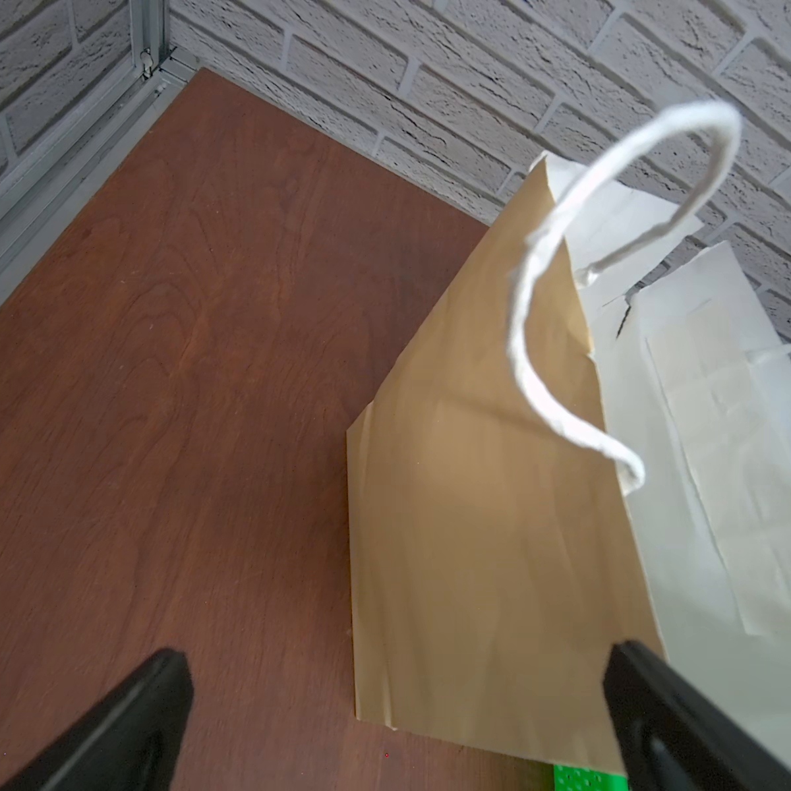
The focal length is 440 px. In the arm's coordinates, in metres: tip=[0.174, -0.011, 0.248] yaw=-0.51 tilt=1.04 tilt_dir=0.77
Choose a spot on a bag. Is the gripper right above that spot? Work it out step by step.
Bag: pixel (519, 556)
Spot straight below the gripper: (240, 661)
Offset right in the image ≈ 0.069 m
Offset up in the image ≈ 0.032 m
Image right, in the arm's axes = (cos(yaw), sin(yaw)) = (cos(-0.51), sin(-0.51)) = (0.873, -0.488)
Image up, in the arm's axes = (-sin(yaw), cos(yaw)) = (0.488, 0.873)
Move = offset right × image right + offset up × image up = 0.069 × (0.873, -0.488) + 0.032 × (0.488, 0.873) = (0.076, -0.006) m
New position = tip + move = (0.174, -0.011) + (0.076, -0.006) = (0.250, -0.017) m
Distance to move = √(0.076² + (-0.006)²) = 0.076 m
Lined up (within 0.02 m)? 0.076 ≥ 0.02, so no
